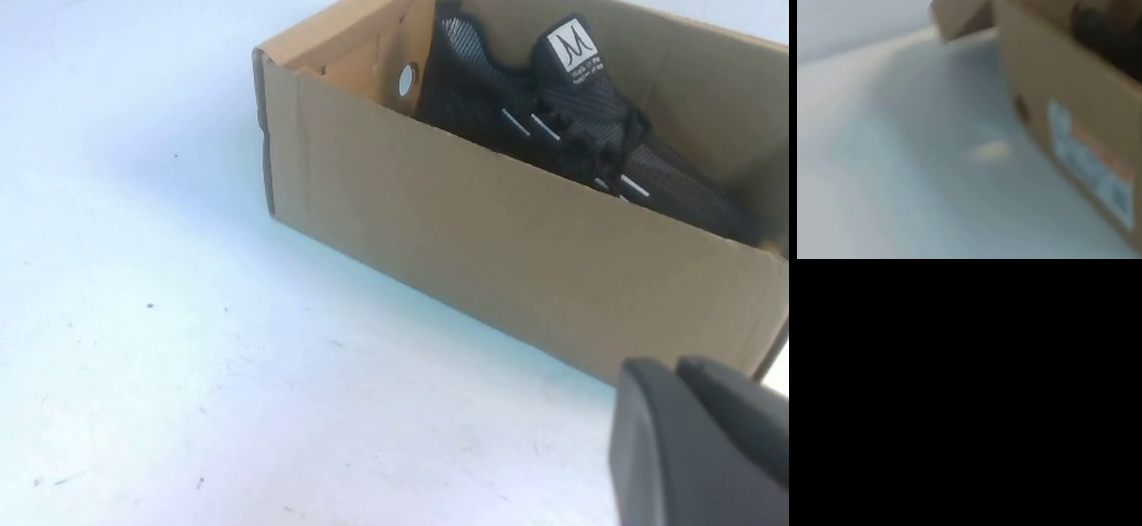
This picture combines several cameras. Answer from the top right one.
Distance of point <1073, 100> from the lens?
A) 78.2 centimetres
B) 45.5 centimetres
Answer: B) 45.5 centimetres
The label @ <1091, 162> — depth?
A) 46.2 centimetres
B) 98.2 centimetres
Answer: A) 46.2 centimetres
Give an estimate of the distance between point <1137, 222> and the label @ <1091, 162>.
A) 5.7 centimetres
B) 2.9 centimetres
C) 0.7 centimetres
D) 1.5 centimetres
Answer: A) 5.7 centimetres
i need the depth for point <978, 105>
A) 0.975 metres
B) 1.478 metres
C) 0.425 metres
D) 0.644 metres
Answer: D) 0.644 metres
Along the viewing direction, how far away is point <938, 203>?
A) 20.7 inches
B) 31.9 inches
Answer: A) 20.7 inches
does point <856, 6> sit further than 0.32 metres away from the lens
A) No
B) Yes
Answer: B) Yes
